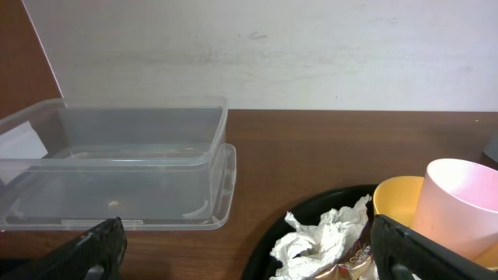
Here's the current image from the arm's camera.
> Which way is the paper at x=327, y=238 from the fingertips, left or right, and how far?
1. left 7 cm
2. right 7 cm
2. right 7 cm
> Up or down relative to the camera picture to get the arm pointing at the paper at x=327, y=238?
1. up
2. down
2. down
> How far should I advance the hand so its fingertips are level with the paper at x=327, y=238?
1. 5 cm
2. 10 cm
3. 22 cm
2. 10 cm
